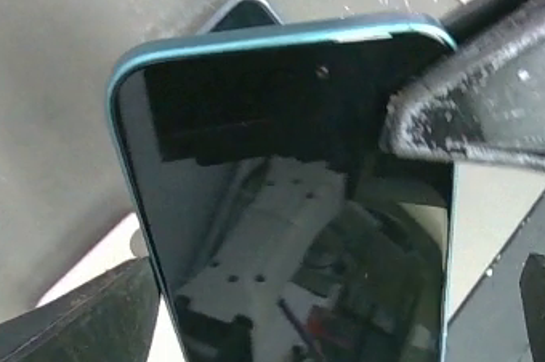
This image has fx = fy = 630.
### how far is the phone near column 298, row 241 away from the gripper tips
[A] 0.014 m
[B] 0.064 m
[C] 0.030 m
[A] 0.014 m

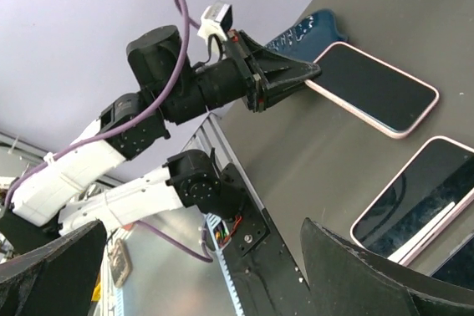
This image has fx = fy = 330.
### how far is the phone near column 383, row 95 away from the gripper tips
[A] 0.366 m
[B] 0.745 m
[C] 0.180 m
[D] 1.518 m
[A] 0.366 m

